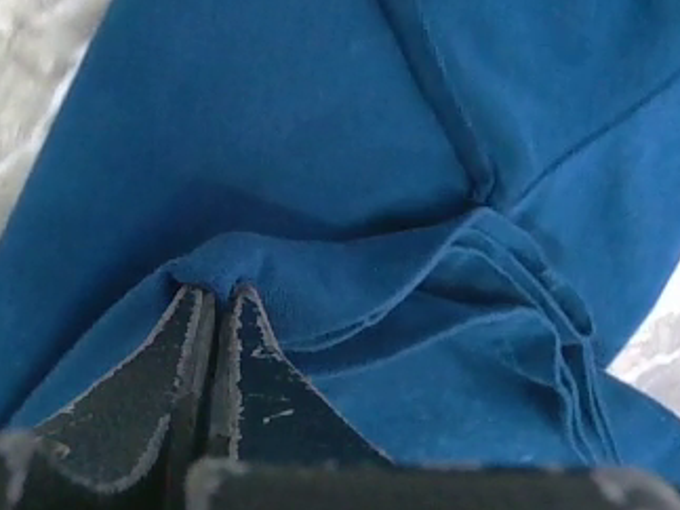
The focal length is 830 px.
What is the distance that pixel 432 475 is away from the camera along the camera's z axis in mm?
34

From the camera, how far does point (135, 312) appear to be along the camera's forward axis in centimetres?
18.6

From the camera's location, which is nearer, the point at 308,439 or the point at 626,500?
the point at 626,500

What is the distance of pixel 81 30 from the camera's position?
6.67 inches

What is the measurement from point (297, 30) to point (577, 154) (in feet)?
0.281

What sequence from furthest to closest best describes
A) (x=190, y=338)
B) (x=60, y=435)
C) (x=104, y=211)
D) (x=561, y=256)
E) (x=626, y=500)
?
(x=561, y=256) → (x=104, y=211) → (x=190, y=338) → (x=60, y=435) → (x=626, y=500)

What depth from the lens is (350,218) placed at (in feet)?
0.701

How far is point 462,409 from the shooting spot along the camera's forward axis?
25.1cm

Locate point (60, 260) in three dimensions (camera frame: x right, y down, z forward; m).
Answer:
(-0.065, 0.001, 0.187)

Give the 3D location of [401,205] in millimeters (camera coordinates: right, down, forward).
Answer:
(16, -13, 218)

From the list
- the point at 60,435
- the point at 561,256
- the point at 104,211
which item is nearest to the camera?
the point at 60,435

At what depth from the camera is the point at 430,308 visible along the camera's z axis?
0.226 metres

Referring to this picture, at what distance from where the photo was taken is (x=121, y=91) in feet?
0.578

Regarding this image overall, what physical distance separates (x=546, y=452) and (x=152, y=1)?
0.574 ft

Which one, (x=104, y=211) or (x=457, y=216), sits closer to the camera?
(x=104, y=211)

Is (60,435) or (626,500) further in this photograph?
(60,435)

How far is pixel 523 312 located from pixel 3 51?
15.0 cm

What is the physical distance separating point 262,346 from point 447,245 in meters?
0.110

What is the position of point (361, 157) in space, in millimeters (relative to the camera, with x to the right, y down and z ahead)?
(5, -25, 209)

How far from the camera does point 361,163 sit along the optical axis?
21.0 cm

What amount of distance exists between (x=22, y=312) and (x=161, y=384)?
109mm

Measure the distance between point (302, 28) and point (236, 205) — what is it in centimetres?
4.5

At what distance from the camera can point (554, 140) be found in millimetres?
222
